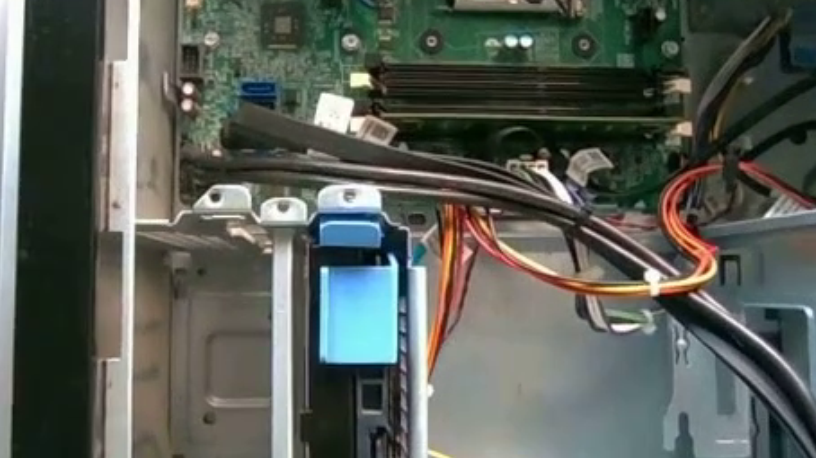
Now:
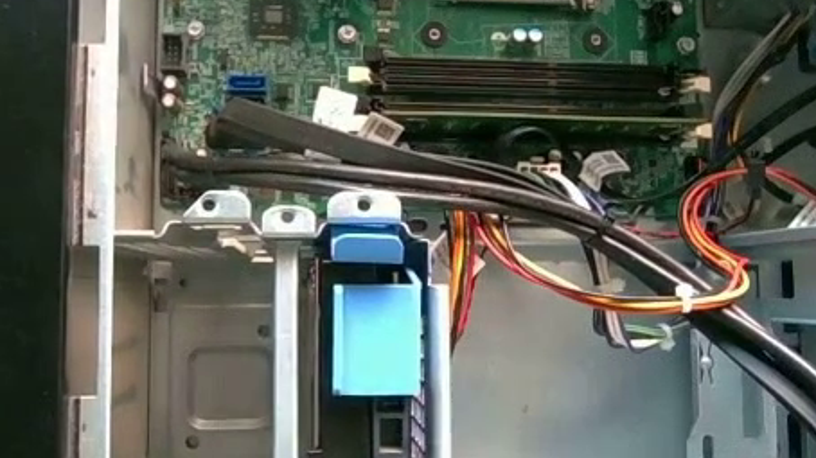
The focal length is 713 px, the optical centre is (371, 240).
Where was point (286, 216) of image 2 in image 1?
[282, 206]
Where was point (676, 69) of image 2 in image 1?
[659, 71]
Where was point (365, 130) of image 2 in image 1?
[363, 131]
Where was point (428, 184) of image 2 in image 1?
[418, 179]
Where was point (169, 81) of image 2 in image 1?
[188, 88]
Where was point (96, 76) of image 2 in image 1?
[119, 87]
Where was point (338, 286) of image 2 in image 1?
[325, 268]
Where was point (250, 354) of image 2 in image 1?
[261, 338]
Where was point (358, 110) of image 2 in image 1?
[356, 113]
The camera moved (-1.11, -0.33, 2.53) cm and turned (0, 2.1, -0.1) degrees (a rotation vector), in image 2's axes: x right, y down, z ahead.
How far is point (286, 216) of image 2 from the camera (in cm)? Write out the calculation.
Same point in image 1: (282, 206)
Lens distortion: small
Without the rotation = (282, 206) rotated by (0, -2.1, 0.1) degrees = (255, 206)
Shift in x = 255 - 286 = -31 px
Pixels from centre = 255 - 371 = -116 px
Depth = (focal length * move right - pixels from centre * move ahead) / shift = (713 * (-1.11) - (-116) * 2.53) / (-31) = (-791.43 - (-293.48)) / (-31) = -497.95 / (-31) = 16.1 cm
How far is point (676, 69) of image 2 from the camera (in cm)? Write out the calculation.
Same point in image 1: (659, 71)
Lens distortion: small
Without the rotation = (659, 71) rotated by (0, -2.1, 0.1) degrees = (629, 74)
Shift in x = 629 - 676 = -47 px
Pixels from centre = 629 - 371 = 258 px
Depth = (focal length * move right - pixels from centre * move ahead) / shift = (713 * (-1.11) - 258 * 2.53) / (-47) = (-791.43 - 652.74) / (-47) = -1444.17 / (-47) = 30.7 cm
